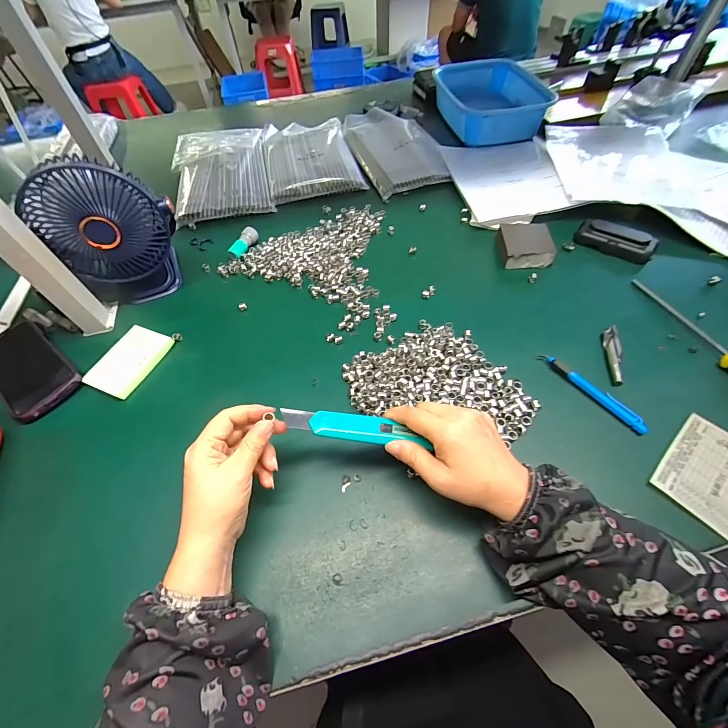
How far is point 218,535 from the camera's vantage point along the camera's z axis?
262 millimetres

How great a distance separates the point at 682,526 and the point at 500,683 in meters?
0.376

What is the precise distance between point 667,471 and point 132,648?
47.0 cm

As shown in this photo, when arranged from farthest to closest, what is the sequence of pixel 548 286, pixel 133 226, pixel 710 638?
pixel 548 286 > pixel 133 226 > pixel 710 638

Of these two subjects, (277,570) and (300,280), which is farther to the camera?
(300,280)

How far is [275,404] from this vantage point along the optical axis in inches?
15.82

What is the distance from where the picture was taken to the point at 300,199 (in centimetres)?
66.0

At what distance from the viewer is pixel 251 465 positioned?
0.283m

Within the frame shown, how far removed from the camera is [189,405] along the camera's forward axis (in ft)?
1.353

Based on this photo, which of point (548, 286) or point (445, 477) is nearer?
point (445, 477)

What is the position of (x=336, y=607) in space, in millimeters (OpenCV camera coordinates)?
(-23, 203, 287)

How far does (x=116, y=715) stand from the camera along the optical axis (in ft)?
0.689

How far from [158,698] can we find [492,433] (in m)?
0.291

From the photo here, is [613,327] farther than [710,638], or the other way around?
[613,327]

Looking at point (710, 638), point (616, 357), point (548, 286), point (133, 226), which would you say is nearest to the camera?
point (710, 638)

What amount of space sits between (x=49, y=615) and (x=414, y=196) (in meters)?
0.748

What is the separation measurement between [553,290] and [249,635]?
533 mm

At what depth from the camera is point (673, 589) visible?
9.19 inches

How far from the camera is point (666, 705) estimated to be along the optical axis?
9.85 inches

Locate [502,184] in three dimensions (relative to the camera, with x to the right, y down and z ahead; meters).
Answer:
(0.254, -0.328, 0.632)

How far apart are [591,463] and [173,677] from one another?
436mm

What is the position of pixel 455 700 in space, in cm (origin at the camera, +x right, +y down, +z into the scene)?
(13.7, 50.4, 51.7)

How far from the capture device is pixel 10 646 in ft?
0.938
